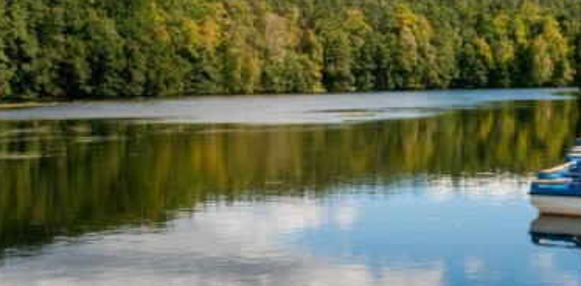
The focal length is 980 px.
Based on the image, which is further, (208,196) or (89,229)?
(208,196)

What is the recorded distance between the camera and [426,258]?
1671cm

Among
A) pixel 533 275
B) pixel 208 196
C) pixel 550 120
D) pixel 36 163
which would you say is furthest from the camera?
pixel 550 120

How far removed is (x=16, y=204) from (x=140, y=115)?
4298 cm

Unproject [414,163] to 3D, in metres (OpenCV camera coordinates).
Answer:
(3.98, 0.68, 31.56)

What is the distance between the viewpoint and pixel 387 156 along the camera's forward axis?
112 ft

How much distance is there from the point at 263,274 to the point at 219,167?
16.1 meters

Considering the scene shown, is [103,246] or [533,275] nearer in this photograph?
[533,275]

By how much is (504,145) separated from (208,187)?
15.3 meters

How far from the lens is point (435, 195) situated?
24352 millimetres

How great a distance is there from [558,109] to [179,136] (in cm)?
3003

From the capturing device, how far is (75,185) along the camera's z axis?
27.3 m

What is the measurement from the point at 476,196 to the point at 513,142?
1592 centimetres

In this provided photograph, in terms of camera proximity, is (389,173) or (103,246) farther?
(389,173)

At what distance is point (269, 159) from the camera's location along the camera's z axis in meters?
33.9

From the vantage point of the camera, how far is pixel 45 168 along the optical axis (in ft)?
103

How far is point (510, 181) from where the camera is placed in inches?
1045

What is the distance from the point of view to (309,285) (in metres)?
15.0

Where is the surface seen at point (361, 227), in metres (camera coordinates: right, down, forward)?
(1.43, 1.70, 19.88)

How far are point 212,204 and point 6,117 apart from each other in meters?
44.8

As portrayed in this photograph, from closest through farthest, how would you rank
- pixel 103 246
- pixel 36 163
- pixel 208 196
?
pixel 103 246 → pixel 208 196 → pixel 36 163

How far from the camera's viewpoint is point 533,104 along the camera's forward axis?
7526 centimetres

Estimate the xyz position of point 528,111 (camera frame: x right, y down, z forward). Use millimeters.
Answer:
(15907, -2086, 64541)
